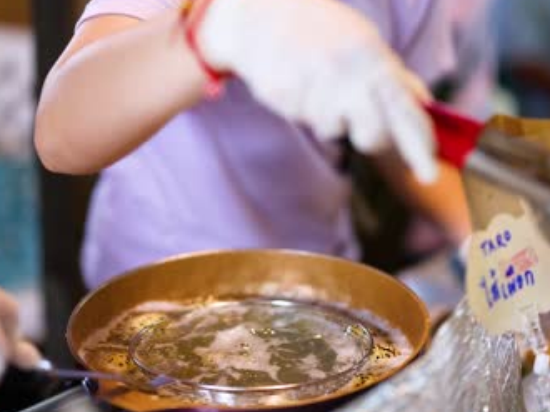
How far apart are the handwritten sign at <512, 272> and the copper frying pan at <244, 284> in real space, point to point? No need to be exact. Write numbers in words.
Twenty-three centimetres.

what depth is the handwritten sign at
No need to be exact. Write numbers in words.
One hundred eight centimetres.

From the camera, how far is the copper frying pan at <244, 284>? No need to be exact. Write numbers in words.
One hundred twenty centimetres.

